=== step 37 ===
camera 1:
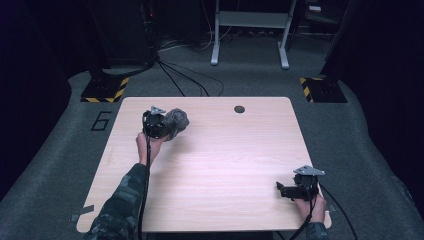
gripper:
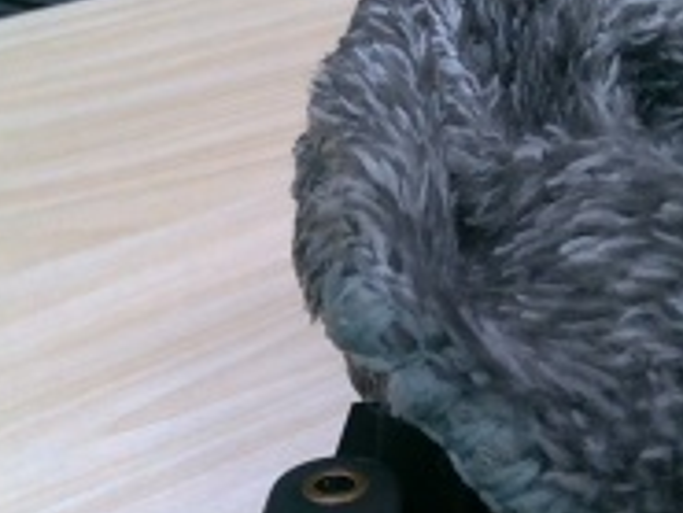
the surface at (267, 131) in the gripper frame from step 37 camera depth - 27.7 centimetres
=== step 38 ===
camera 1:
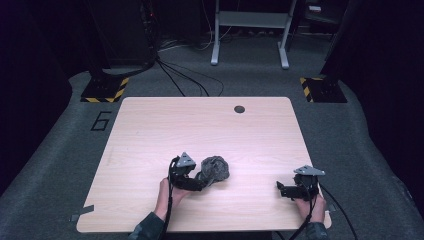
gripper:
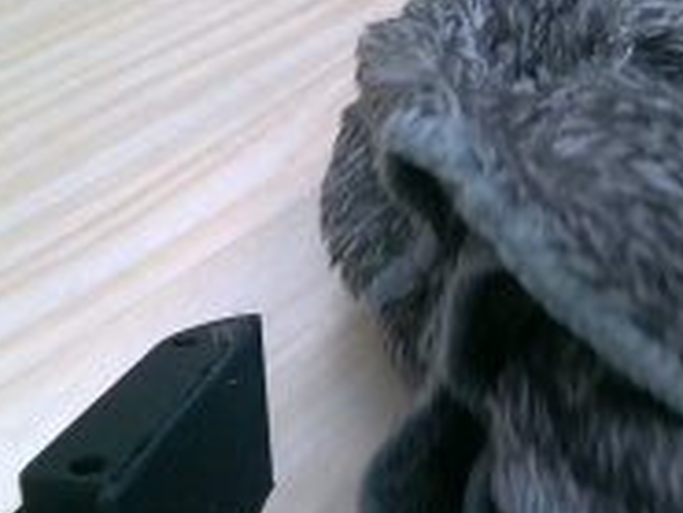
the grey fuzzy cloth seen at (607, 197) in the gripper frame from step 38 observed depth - 8.1 centimetres
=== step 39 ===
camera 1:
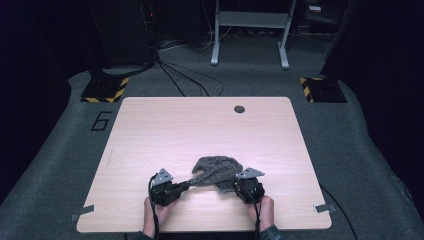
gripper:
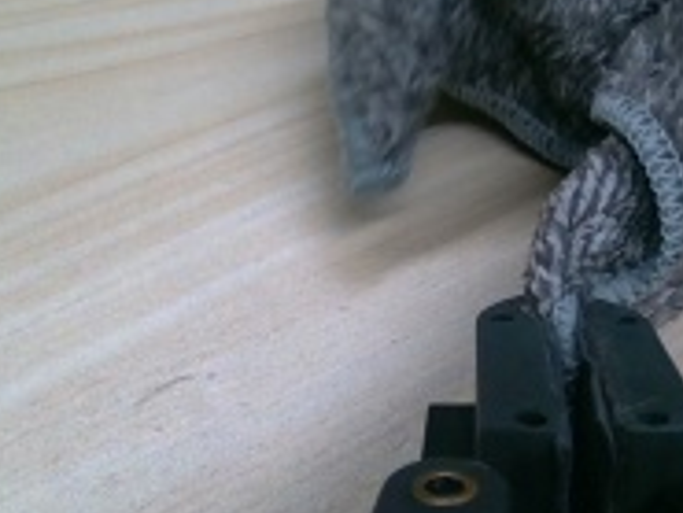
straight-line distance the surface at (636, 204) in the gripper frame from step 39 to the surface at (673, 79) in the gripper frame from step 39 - 2.3 centimetres
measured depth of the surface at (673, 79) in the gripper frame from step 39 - 11.6 centimetres
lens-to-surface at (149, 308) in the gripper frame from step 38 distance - 16.8 centimetres
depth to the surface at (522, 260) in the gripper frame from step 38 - 8.0 centimetres
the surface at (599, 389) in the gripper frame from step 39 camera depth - 8.0 centimetres
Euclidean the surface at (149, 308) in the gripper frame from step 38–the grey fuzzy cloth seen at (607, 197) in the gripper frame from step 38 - 11.0 centimetres
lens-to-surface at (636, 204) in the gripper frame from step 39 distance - 10.9 centimetres
